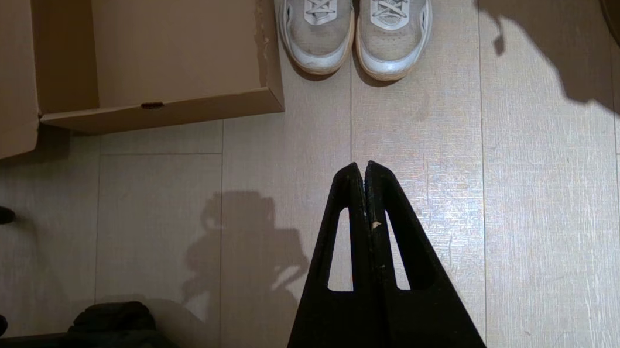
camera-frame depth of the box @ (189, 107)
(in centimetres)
53.7 cm
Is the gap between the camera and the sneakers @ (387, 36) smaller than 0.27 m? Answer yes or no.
No
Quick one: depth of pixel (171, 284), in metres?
0.611 m
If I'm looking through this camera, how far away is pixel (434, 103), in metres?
0.588 m
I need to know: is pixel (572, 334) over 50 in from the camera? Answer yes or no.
No
